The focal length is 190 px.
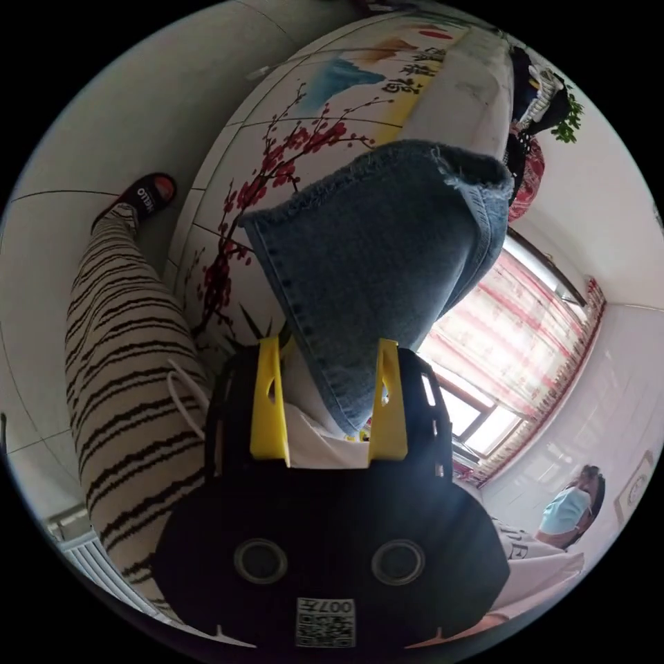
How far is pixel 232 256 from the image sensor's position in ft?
1.212

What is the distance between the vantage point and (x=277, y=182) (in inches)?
11.83

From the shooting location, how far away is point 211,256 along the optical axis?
40.2 centimetres

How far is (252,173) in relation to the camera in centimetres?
32.3

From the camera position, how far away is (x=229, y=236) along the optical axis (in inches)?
14.61

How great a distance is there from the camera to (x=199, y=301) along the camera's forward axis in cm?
44.1

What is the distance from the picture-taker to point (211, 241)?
1.300ft
